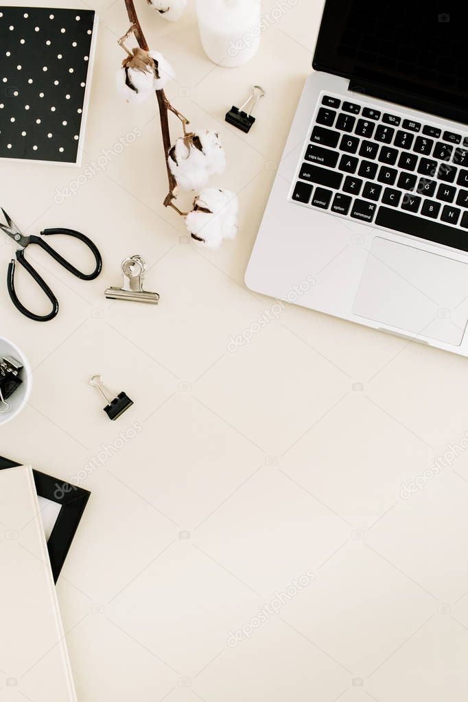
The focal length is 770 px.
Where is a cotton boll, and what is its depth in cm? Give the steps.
Pixel: (196, 159)
Endpoints: (178, 184), (216, 133)
Span in the image = sqrt((216 - 178)**2 + (184 - 133)**2) = 64 px
True span ~ 6.0 cm
Distance = focal length * true span / span in the image = 770 * 6.0 / 64 = 72.2 cm
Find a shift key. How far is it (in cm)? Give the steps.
Pixel: (320, 176)
Endpoints: (300, 170), (340, 182)
Span in the image = sqrt((340 - 300)**2 + (182 - 170)**2) = 42 px
True span ~ 3.9 cm
Distance = focal length * true span / span in the image = 770 * 3.9 / 42 = 71.5 cm
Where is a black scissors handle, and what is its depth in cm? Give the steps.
Pixel: (40, 279)
Endpoints: (13, 304), (87, 237)
Span in the image = sqrt((87 - 13)**2 + (304 - 237)**2) = 100 px
True span ~ 9.9 cm
Distance = focal length * true span / span in the image = 770 * 9.9 / 100 = 76.2 cm
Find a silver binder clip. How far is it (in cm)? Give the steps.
Pixel: (132, 283)
Endpoints: (132, 300), (134, 255)
Span in the image = sqrt((134 - 132)**2 + (300 - 255)**2) = 45 px
True span ~ 4.4 cm
Distance = focal length * true span / span in the image = 770 * 4.4 / 45 = 75.3 cm
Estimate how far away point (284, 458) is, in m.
0.78
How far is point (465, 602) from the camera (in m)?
0.78
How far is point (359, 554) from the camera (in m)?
0.78
